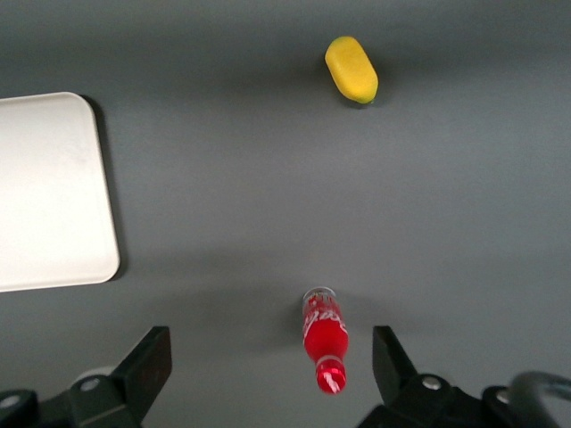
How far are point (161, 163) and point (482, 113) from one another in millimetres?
440

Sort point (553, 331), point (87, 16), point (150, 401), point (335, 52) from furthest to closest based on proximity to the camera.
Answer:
point (553, 331) > point (87, 16) > point (335, 52) > point (150, 401)

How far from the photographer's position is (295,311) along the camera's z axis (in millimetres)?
500

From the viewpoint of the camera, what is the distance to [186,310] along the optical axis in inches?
19.80

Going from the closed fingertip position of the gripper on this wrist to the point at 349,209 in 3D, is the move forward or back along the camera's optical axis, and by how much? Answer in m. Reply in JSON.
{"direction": "forward", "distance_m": 0.323}

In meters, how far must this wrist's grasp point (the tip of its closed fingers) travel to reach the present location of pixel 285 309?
0.355

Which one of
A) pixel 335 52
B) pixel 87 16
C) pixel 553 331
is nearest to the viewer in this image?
pixel 335 52

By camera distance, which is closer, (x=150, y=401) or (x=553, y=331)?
(x=150, y=401)

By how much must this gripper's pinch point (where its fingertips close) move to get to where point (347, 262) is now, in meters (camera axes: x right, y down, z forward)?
(0.092, 0.015, 0.334)

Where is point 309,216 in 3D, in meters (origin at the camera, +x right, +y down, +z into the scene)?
(0.027, 0.002, 0.480)

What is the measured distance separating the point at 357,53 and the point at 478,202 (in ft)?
0.859

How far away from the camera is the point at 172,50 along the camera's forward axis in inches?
17.85

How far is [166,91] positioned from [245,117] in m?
0.112

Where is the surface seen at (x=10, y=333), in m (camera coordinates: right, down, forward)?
(-0.422, 0.181, 0.514)

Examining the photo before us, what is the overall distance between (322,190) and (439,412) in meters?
0.401

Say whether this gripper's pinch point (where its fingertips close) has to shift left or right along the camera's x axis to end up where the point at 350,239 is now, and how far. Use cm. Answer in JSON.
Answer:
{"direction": "right", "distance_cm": 9.5}

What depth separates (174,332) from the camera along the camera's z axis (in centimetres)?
50.8

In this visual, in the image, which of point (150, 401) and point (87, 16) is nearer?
point (150, 401)

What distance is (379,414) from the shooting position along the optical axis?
76 mm

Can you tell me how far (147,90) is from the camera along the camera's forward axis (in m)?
0.461

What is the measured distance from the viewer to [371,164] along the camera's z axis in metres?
0.469

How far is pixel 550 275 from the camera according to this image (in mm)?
486

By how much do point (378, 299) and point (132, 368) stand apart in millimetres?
431

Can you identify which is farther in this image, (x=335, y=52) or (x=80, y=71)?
(x=80, y=71)

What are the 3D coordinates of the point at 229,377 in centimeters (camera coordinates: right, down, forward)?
(-9.1, 24.7, 51.7)

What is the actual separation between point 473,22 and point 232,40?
1.032 ft

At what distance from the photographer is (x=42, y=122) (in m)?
0.468
